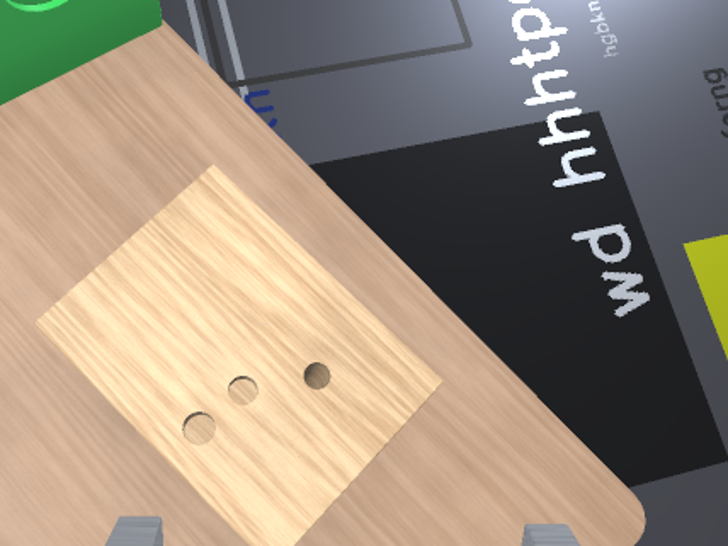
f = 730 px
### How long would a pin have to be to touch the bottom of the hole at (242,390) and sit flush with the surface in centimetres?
0.8

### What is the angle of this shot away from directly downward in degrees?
20

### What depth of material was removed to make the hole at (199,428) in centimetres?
1.0

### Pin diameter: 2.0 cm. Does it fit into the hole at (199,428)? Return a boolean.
false

